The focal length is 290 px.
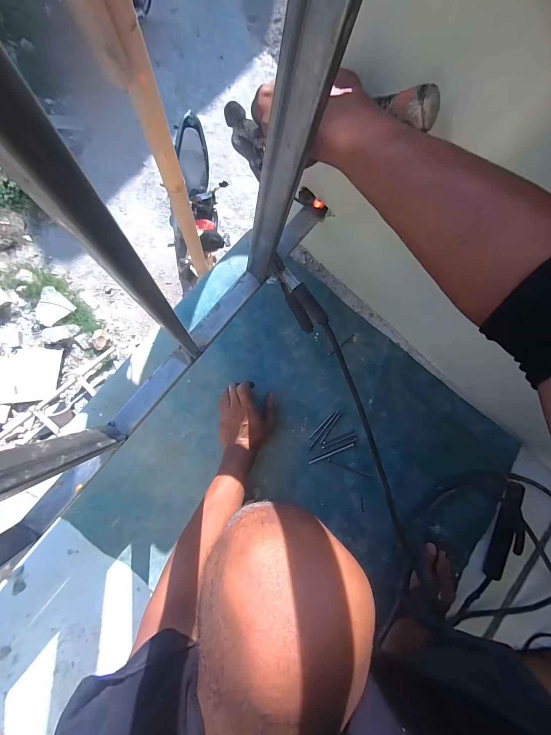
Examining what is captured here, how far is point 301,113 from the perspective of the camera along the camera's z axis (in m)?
0.188

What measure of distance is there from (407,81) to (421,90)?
0.158 ft

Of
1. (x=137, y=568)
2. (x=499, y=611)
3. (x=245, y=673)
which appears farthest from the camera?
(x=499, y=611)

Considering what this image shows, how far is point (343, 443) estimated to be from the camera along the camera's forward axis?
23.14 inches

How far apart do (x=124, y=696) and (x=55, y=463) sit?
0.591 feet

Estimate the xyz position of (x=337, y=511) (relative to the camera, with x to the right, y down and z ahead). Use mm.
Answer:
(122, 283, 578)

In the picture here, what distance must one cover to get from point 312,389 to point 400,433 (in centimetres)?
21.4

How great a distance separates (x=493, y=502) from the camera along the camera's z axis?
0.624 meters

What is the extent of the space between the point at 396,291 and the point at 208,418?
48.3cm

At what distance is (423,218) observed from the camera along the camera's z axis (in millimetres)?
217

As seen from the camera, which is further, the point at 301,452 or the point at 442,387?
the point at 442,387

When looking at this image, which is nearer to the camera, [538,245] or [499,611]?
[538,245]

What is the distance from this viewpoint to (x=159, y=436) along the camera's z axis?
1.792ft

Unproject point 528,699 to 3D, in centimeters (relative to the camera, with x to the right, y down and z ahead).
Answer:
(28.8, 37.8, 33.4)

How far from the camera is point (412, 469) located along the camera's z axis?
0.616m

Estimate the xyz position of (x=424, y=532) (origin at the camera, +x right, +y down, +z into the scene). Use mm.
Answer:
(305, 339, 601)

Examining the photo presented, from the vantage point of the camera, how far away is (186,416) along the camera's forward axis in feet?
1.807

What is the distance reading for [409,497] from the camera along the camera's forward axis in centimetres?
60.7

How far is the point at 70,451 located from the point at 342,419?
456 millimetres

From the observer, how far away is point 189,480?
0.547 meters

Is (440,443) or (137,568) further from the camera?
(440,443)

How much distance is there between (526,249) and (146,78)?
2.545 ft

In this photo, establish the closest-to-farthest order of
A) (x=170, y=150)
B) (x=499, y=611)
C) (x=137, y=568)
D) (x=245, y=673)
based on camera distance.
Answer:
(x=245, y=673) → (x=137, y=568) → (x=499, y=611) → (x=170, y=150)
